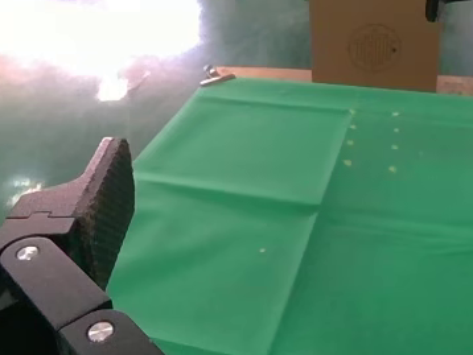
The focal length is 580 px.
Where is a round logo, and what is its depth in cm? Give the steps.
Location: (373, 44)
Edge pixels: (348, 41), (398, 54)
Apparent size = √((398 - 348)² + (54 - 41)²) = 52 px
Actual size ≈ 15.1 cm
Distance from the camera = focal length · actual size / apparent size = 580 · 15.1 / 52 = 168.4 cm
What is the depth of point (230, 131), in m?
0.977
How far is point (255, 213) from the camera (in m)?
0.811
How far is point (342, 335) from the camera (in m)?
0.642
